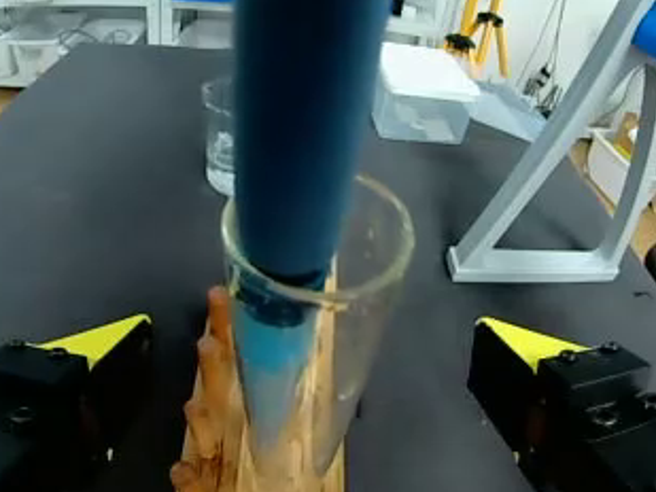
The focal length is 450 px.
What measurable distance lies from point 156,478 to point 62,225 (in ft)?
0.694

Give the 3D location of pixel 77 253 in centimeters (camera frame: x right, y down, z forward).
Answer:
(-18.3, 1.2, 29.4)

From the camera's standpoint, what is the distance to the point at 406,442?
0.772 ft

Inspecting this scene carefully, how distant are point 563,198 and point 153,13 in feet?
5.594

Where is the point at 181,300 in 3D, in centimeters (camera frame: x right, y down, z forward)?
(-9.6, 3.8, 28.5)

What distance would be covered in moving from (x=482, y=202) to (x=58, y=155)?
0.410 metres

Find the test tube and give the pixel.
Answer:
(351, 331)

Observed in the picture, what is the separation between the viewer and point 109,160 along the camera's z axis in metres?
0.376

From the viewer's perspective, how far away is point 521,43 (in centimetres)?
213.9

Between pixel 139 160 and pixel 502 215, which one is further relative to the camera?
pixel 139 160

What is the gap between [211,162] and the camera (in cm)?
35.4

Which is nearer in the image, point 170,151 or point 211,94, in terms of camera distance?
point 211,94

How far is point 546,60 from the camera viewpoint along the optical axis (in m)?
2.204

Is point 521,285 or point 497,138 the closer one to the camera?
point 521,285

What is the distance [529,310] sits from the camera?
1.037 feet

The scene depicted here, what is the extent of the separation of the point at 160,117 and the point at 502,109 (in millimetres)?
399

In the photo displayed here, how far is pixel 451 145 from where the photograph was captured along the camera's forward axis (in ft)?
1.562

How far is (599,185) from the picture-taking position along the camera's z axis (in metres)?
1.924
